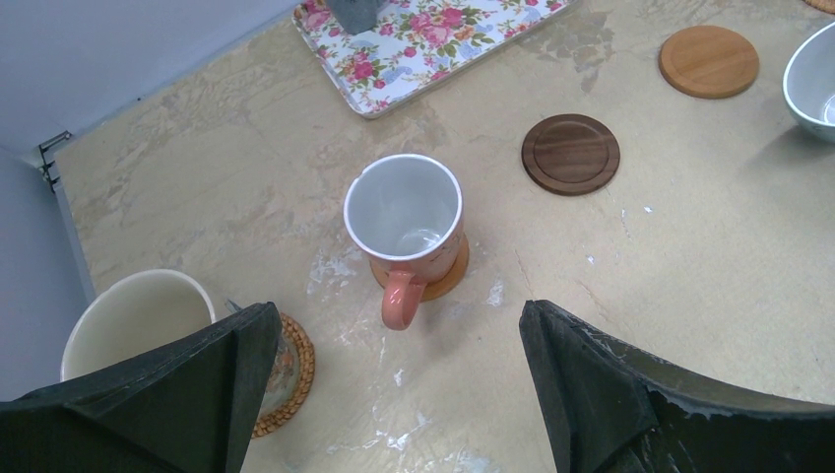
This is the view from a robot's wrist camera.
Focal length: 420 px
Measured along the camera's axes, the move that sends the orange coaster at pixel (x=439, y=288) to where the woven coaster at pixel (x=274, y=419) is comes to 13.7 cm left, 10.6 cm down and 2.0 cm back.
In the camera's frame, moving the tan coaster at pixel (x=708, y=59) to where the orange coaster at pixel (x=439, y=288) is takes 27.1 cm left, 22.2 cm down and 5.2 cm back.
